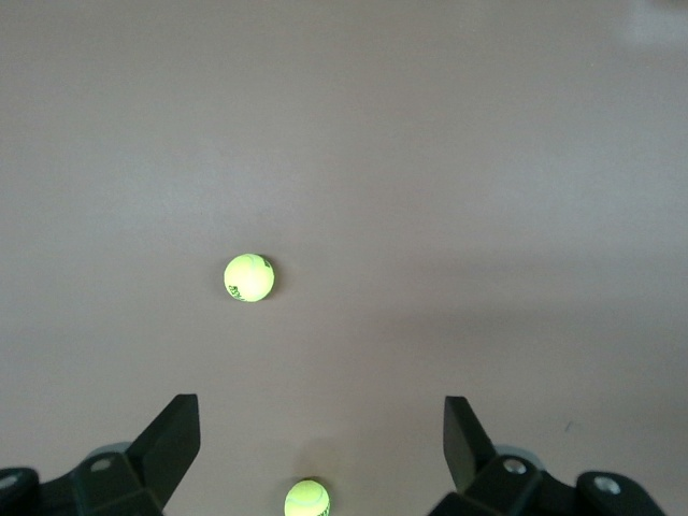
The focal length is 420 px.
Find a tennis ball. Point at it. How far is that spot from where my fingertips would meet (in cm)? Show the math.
Where the fingertips would meet: at (321, 420), depth ≈ 16.4 cm
Tennis ball: at (249, 274), depth ≈ 56.6 cm
Forward = object depth - fingertip depth = 56.6 - 16.4 = 40.2 cm
Right of the fingertips ≈ -12.2 cm
Down from the fingertips ≈ -4.6 cm
Total distance = sqrt(forward^2 + right^2 + down^2) = sqrt(40.2^2 + (-12.2)^2 + (-4.6)^2) = 42.3 cm
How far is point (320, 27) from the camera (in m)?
0.588
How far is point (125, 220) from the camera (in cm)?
61.0
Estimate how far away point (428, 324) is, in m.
0.633
